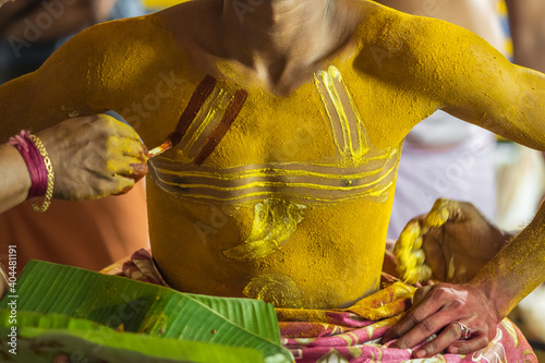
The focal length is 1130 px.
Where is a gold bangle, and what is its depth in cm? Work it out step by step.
Location: (48, 176)
Edge pixels: (40, 140), (46, 209)
Span in the image = sqrt((46 - 40)**2 + (209 - 140)**2) = 69 px
Physical span ~ 6.9 cm
Depth = focal length * physical span / span in the image = 1130 * 6.9 / 69 = 113.0 cm
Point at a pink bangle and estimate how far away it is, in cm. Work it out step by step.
Location: (32, 162)
Edge pixels: (21, 131), (43, 195)
Span in the image = sqrt((43 - 21)**2 + (195 - 131)**2) = 68 px
Physical span ~ 6.6 cm
Depth = focal length * physical span / span in the image = 1130 * 6.6 / 68 = 109.7 cm
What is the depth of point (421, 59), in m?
1.199
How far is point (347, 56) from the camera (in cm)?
120.9
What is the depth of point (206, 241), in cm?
124.9
